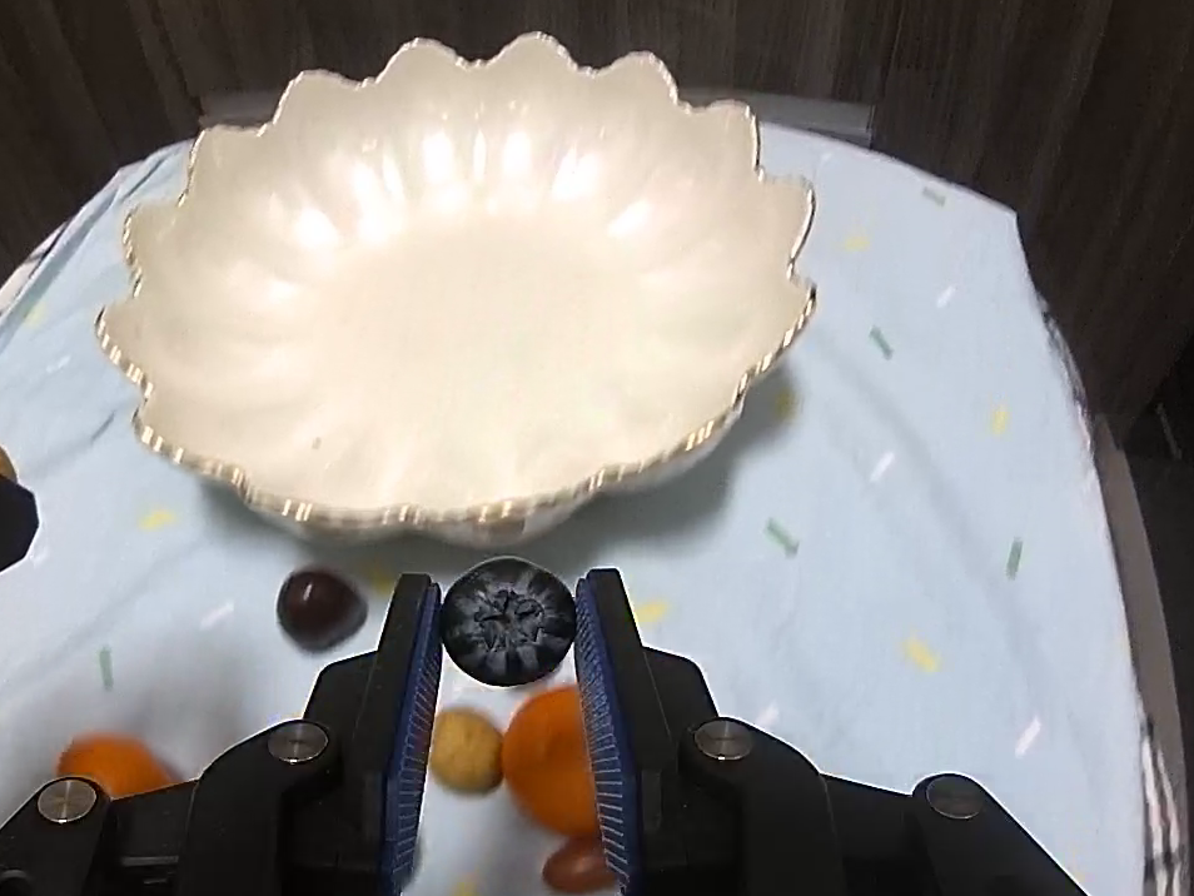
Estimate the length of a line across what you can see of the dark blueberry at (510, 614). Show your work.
Physical span: about 2.0 cm
Endpoints: (478, 679), (535, 565)
Apparent span = sqrt((535 - 478)^2 + (679 - 565)^2) = 127 px
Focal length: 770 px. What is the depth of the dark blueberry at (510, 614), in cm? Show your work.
Depth = focal length * physical span / apparent span = 770 * 2.0 / 127 = 12.1 cm
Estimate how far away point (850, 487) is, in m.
0.271
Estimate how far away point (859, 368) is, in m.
0.307
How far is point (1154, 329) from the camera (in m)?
0.585
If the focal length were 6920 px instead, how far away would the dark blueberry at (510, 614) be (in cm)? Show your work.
Depth = focal length * physical span / apparent span = 6920 * 2.0 / 127 = 109.0 cm
